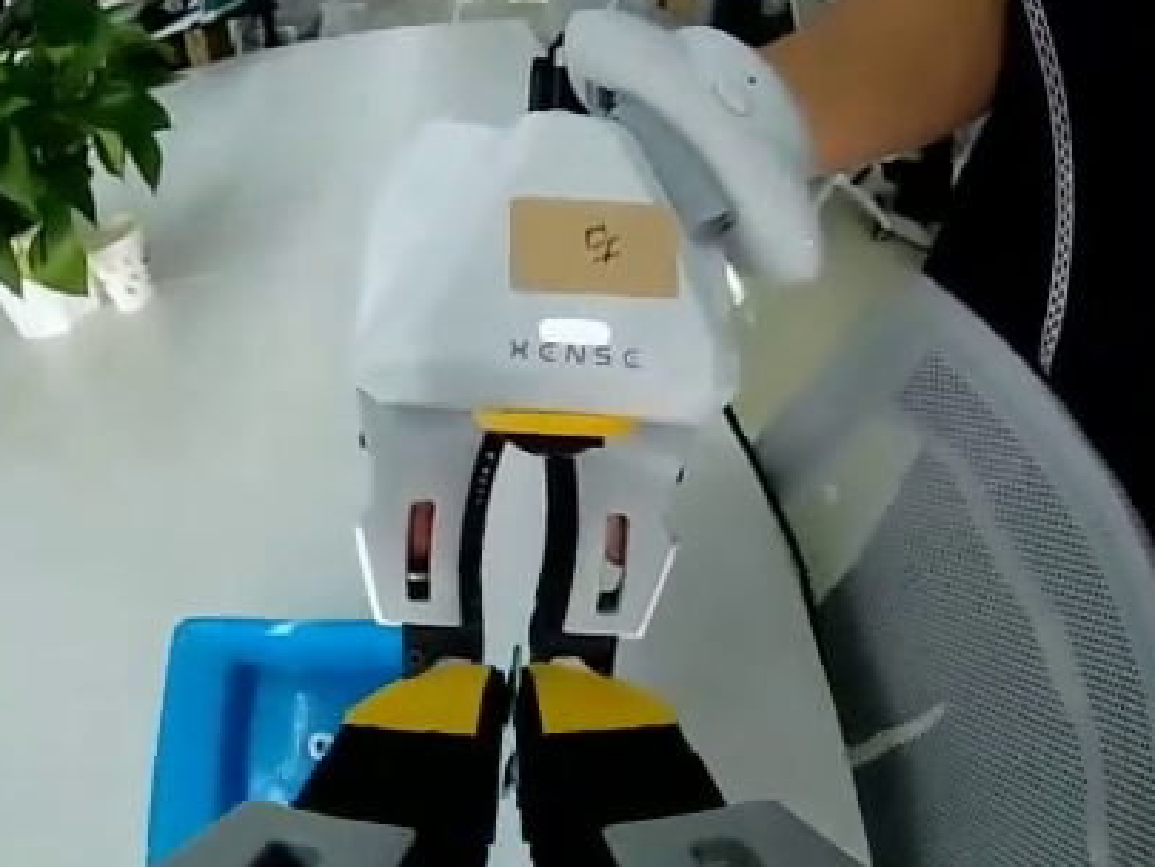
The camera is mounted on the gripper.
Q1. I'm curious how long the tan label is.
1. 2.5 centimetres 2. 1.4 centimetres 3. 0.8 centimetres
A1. 1. 2.5 centimetres

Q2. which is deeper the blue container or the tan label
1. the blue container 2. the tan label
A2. 1. the blue container

